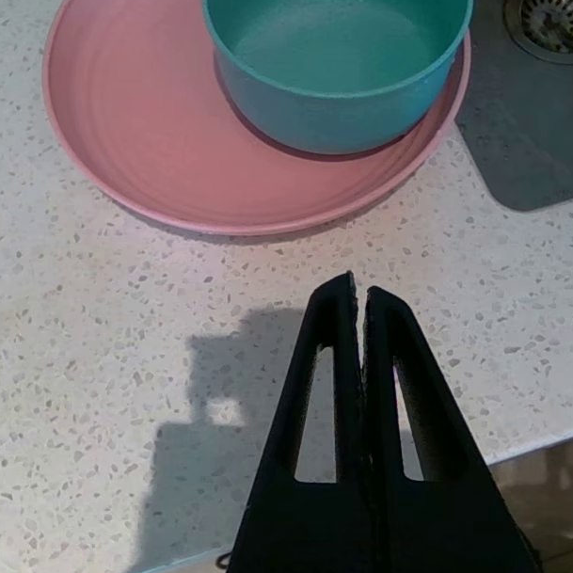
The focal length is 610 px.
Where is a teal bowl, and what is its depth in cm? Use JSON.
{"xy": [336, 46], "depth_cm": 30.3}
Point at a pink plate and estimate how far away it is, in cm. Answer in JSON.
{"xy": [156, 137], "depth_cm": 28.9}
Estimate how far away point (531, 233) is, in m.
0.27
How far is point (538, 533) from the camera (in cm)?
95.8
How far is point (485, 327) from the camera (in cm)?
25.4
